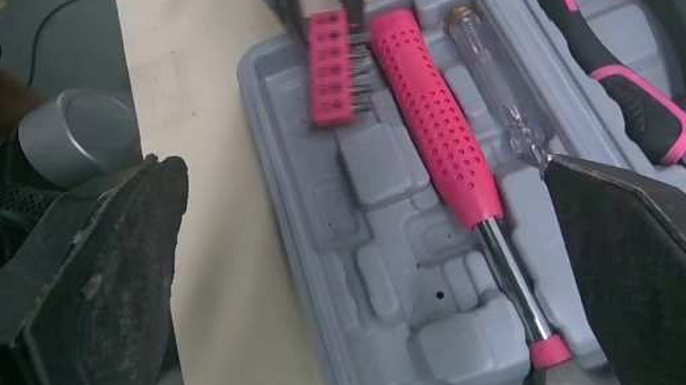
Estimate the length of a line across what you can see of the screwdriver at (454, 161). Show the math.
True size ≈ 14.8 cm
Endpoints: (385, 14), (551, 366)
Size in the image = √((551 − 385)² + (366 − 14)²) = 389 px
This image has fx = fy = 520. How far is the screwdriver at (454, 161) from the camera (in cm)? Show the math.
Distance = focal length × true size / size in the image = 520 × 14.8 / 389 = 19.8 cm
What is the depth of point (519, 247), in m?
0.182
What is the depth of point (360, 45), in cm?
22.7
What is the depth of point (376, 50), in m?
0.226
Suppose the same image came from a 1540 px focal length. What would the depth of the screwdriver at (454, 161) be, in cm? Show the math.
Distance = focal length × true size / size in the image = 1540 × 14.8 / 389 = 58.6 cm
